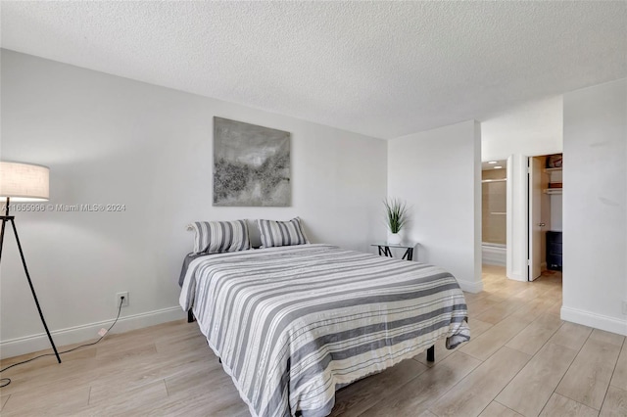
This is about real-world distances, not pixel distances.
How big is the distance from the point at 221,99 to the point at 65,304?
2.44 meters

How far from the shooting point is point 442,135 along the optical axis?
158 inches

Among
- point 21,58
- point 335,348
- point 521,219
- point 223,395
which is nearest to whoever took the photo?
point 335,348

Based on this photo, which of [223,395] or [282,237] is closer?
[223,395]

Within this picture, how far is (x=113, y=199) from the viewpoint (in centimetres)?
247

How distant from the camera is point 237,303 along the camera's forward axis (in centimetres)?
149

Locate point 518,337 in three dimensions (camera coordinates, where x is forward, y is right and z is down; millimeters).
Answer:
(2398, 1839, 1154)

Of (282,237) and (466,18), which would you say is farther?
(282,237)

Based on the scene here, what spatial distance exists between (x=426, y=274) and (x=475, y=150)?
2.60m

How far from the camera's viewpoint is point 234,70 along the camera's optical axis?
2.41 meters

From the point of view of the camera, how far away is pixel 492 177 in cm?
644

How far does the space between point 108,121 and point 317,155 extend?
242cm

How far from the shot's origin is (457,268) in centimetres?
384

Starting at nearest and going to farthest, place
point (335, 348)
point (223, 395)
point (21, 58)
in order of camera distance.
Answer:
point (335, 348) < point (223, 395) < point (21, 58)

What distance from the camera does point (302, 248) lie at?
2939 millimetres

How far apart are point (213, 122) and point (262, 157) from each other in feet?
2.21

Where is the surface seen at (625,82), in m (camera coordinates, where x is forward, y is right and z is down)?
(2.47, 2.88, -1.16)

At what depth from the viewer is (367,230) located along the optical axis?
14.8 ft

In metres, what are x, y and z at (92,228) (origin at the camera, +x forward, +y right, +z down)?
(2.38, -1.97, 0.18)

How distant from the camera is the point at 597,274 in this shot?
2.63m

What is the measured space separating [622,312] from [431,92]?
108 inches

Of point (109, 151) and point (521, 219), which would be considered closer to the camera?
point (109, 151)

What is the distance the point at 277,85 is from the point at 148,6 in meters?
1.25
